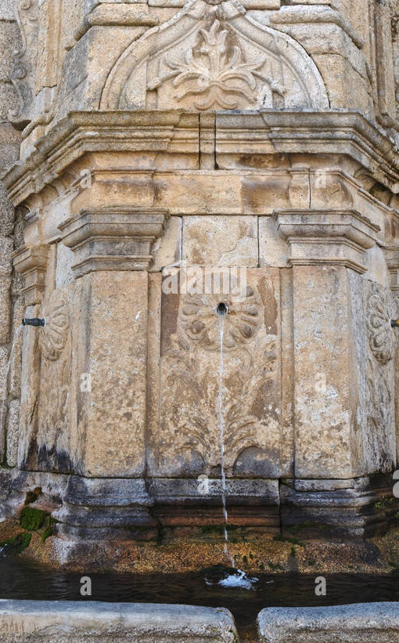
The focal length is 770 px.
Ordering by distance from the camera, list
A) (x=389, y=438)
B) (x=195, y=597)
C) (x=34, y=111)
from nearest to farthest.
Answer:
(x=195, y=597) → (x=389, y=438) → (x=34, y=111)

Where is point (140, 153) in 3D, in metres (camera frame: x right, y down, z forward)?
(-0.32, -0.90, 4.14)

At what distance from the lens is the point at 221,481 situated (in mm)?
3962

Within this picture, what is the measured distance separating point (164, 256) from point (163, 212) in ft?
0.78

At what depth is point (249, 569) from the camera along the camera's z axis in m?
3.74

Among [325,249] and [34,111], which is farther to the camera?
[34,111]

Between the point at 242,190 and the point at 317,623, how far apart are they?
235cm

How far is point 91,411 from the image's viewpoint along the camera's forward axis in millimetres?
3985

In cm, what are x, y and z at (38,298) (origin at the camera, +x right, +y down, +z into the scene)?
(-106, -15, 507)

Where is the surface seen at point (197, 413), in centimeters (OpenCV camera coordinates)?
(-1, 48, 405)

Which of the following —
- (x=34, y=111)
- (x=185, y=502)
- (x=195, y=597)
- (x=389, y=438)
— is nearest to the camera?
(x=195, y=597)

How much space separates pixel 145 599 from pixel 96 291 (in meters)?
1.64

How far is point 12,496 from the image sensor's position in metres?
4.86

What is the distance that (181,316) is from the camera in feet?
13.5

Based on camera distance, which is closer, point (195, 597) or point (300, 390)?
point (195, 597)

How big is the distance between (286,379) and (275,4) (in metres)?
2.19

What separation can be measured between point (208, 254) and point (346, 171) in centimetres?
90

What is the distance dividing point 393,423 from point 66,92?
2857 millimetres

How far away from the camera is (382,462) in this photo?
445 centimetres

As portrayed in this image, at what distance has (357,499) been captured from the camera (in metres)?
3.88

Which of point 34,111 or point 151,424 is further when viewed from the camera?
point 34,111

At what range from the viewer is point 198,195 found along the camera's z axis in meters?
4.19

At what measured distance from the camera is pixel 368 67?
5012 millimetres
